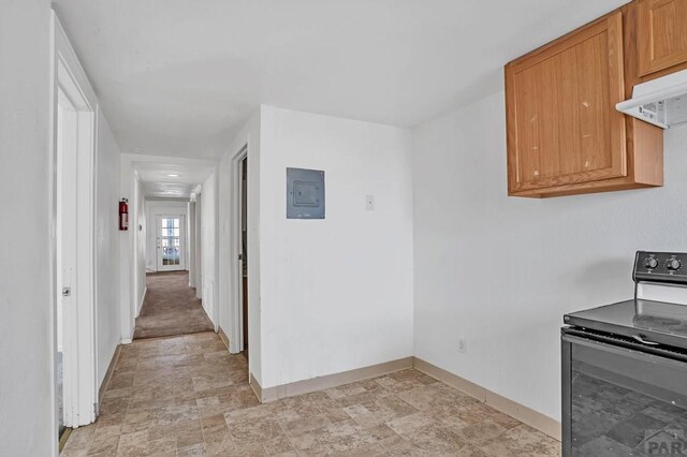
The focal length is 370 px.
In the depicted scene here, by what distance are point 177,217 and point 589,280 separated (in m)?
12.2

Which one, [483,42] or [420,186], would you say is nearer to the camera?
[483,42]

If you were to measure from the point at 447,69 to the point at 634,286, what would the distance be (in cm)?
156

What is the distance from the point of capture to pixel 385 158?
11.1 ft

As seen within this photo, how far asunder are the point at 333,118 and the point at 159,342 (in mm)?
3335

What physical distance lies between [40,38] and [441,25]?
1708 millimetres

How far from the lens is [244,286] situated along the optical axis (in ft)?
13.2

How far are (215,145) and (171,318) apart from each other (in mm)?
2989

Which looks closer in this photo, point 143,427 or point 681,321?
point 681,321

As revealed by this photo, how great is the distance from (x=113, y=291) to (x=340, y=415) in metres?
2.57

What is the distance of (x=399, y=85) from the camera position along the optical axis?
8.18 feet

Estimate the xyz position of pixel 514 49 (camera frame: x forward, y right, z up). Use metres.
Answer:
(2.02, 0.94, 0.98)

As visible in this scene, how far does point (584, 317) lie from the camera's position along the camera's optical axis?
1463 mm

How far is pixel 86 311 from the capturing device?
2459mm

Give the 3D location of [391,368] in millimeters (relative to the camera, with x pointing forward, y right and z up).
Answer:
(3334, 433, -1271)

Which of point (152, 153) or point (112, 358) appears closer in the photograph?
point (112, 358)

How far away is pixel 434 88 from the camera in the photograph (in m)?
2.55

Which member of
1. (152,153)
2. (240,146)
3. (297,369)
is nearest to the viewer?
(297,369)

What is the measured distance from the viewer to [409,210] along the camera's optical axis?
138 inches

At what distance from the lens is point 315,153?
3.07 metres

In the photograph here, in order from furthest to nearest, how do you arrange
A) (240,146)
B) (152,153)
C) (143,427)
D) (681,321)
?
(152,153) > (240,146) > (143,427) > (681,321)

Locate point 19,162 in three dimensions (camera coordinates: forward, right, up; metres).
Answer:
(1.21, -1.07, 0.22)

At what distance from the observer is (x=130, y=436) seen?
7.63ft
